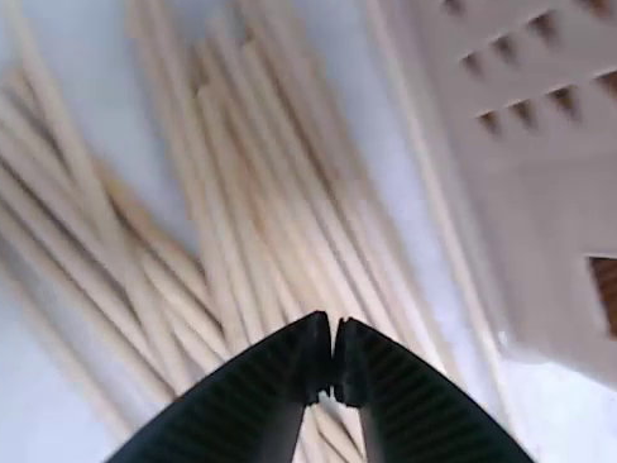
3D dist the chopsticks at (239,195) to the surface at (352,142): 4 centimetres
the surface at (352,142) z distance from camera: 17 centimetres
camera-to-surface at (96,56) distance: 16 centimetres
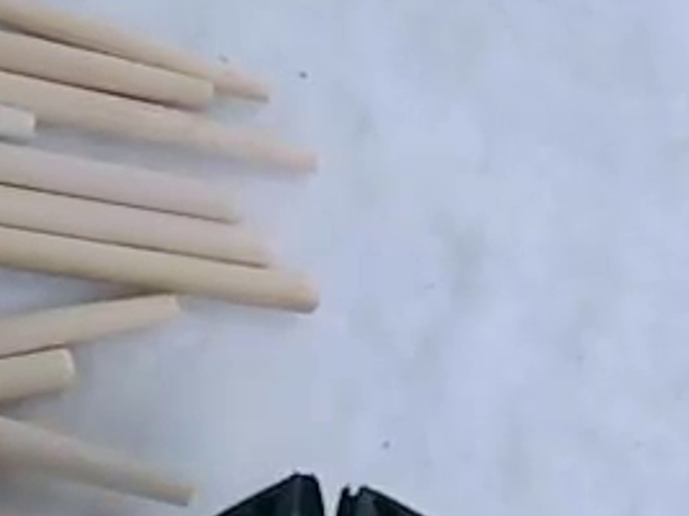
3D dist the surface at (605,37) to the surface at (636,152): 2 centimetres
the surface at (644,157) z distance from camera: 19 centimetres
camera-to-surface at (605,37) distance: 20 centimetres
